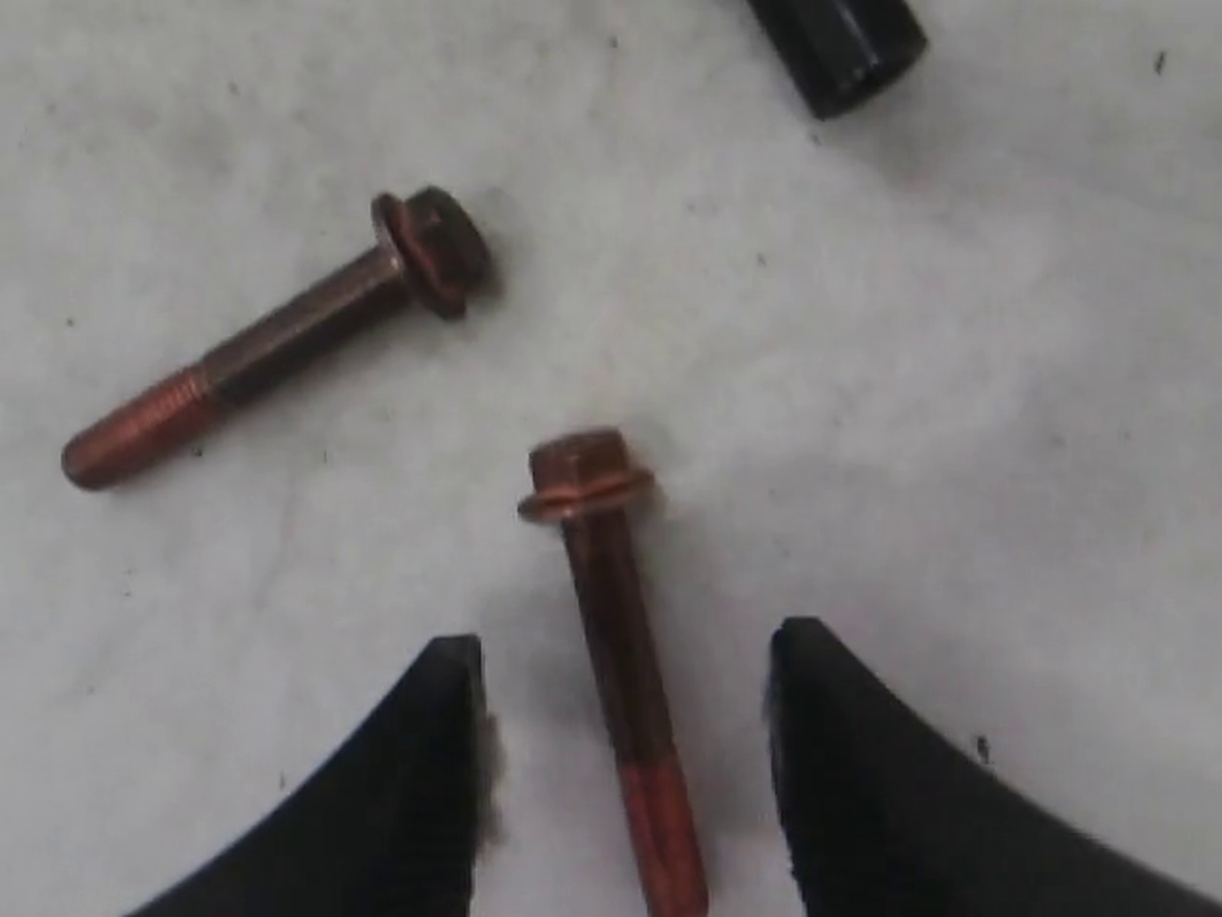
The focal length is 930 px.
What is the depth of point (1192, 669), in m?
0.137
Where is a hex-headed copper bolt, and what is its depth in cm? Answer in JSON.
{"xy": [608, 575], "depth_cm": 13.7}
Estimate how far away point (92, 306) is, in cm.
15.1
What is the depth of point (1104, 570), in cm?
13.8
